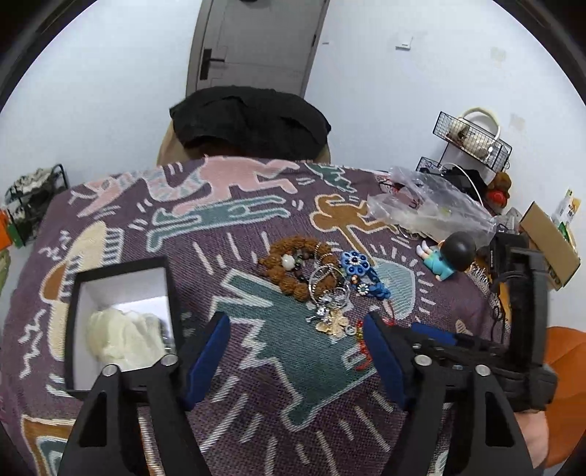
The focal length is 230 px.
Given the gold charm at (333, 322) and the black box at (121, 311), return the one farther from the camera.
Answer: The gold charm.
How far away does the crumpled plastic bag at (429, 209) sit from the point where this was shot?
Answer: 33.4 centimetres.
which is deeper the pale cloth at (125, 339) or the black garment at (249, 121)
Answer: The black garment.
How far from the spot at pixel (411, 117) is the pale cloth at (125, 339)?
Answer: 113.5 centimetres.
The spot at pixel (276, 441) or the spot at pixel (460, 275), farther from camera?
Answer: The spot at pixel (460, 275).
